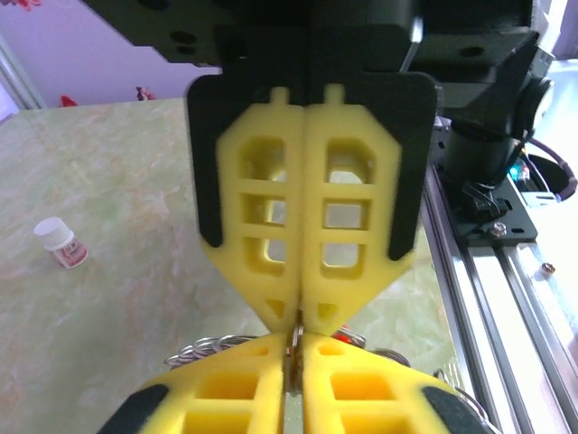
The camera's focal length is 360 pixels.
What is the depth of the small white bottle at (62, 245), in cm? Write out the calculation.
Physical span ≈ 5.5 cm
Edge pixels: (42, 222), (80, 264)
Span in pixels = √((80 - 42)² + (264 - 222)²) = 57 px
Depth = focal length × physical span / span in pixels = 360 × 5.5 / 57 = 34.7 cm
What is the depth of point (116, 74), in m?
0.685
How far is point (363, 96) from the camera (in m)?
0.069
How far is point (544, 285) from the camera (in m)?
0.290
